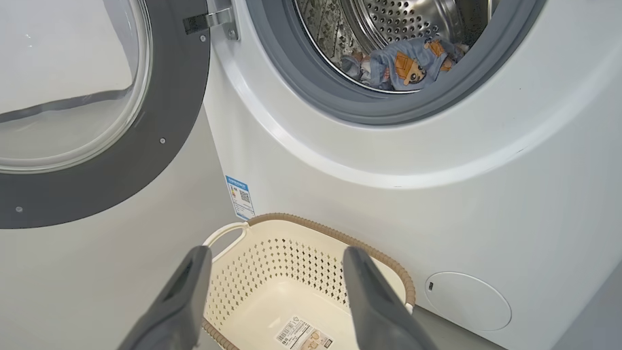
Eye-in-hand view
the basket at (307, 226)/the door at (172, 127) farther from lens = basket
